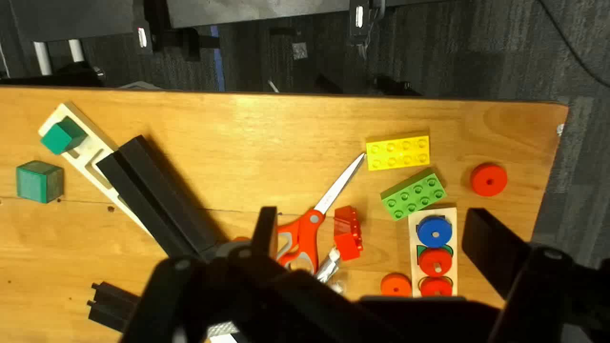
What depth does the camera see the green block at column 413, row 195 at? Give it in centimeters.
approx. 38.5 cm
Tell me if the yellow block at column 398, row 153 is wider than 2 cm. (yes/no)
yes
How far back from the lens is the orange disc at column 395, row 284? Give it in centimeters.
approx. 44.0 cm
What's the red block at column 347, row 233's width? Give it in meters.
approx. 0.029 m
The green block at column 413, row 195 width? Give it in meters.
approx. 0.037 m
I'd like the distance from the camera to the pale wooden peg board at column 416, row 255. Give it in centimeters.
approx. 42.0 cm
